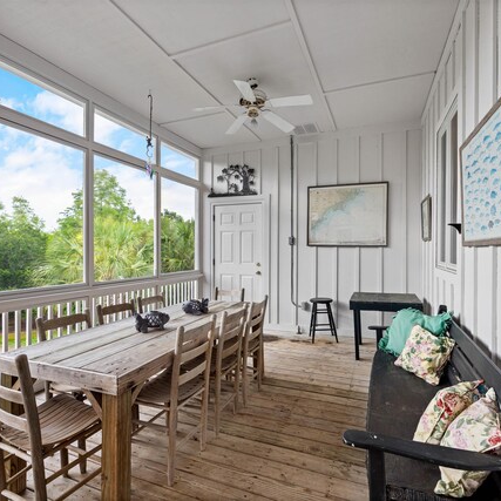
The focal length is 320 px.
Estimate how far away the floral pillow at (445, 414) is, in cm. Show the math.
Edges: (476, 380), (421, 442)
Physical span ~ 37.6 cm
Span in pixels = sqrt((476 - 421)**2 + (442 - 380)**2) = 83 px
Depth = focal length * physical span / span in pixels = 320 * 37.6 / 83 = 145.0 cm
